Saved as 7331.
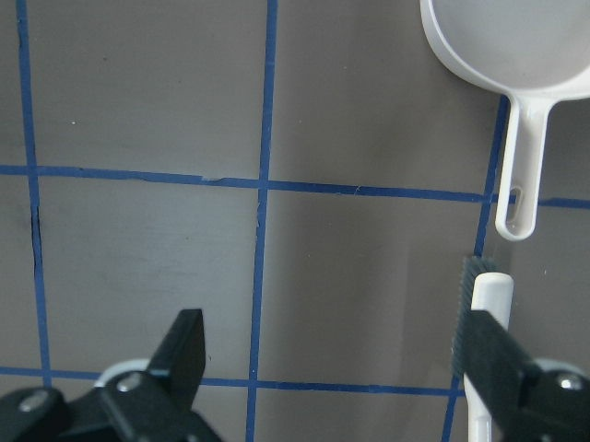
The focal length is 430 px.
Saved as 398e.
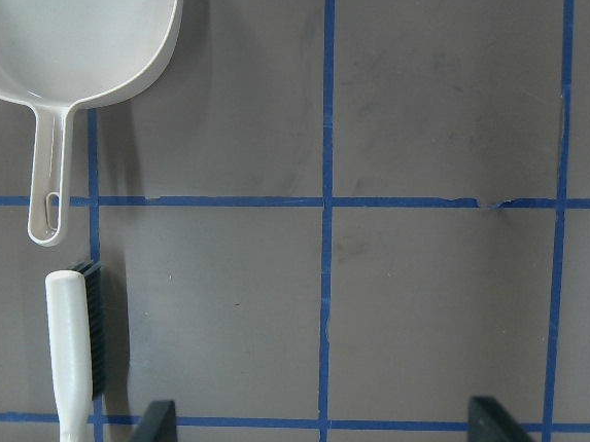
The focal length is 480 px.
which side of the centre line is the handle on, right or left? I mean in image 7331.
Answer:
Right
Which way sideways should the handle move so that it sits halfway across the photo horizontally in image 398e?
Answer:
Right
